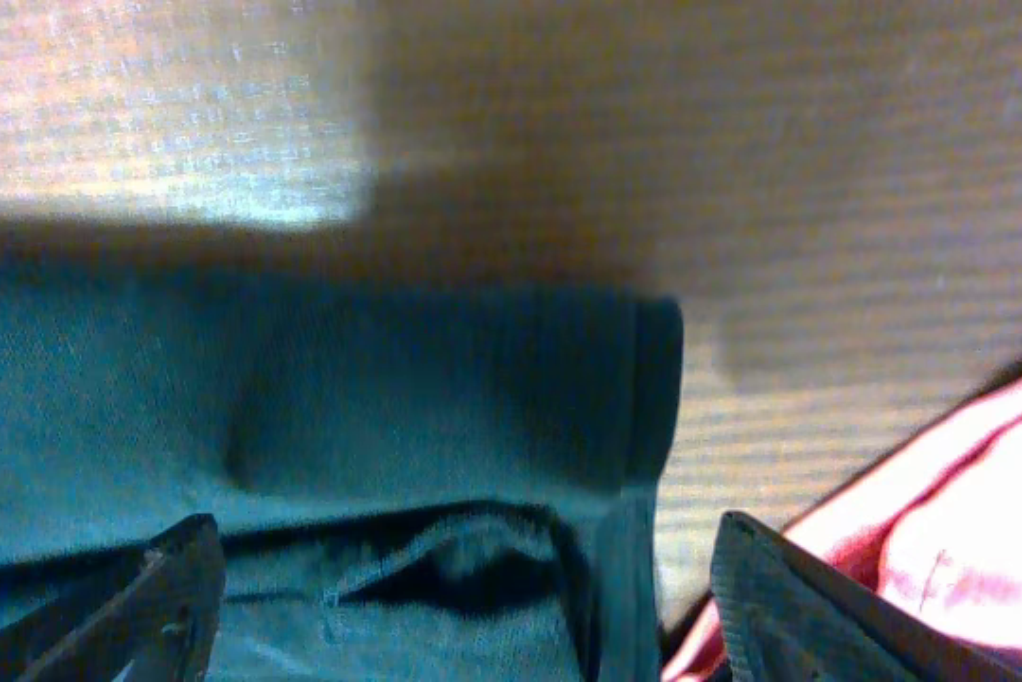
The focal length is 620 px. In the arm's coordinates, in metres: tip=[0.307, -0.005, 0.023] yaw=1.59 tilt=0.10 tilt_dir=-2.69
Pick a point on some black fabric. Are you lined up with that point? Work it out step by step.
Black fabric: at (413, 436)
Going straight down, the gripper lands at: (469, 473)
Offset right in the image ~ -0.011 m
Offset up in the image ~ 0.007 m
Image right, in the arm's axes = (cos(yaw), sin(yaw)) = (cos(1.59), sin(1.59)) = (-0.019, 1.000)
Image up, in the arm's axes = (-sin(yaw), cos(yaw)) = (-1.000, -0.019)
Move = offset right * image right + offset up * image up = -0.011 * (-0.019, 1.000) + 0.007 * (-1.000, -0.019) = (-0.007, -0.011) m
Target = tip + move = (0.307, -0.005) + (-0.007, -0.011) = (0.300, -0.016) m
Distance to move = sqrt((-0.007)**2 + (-0.011)**2) = 0.013 m
Lined up (within 0.02 m)? 0.013 < 0.02, so yes
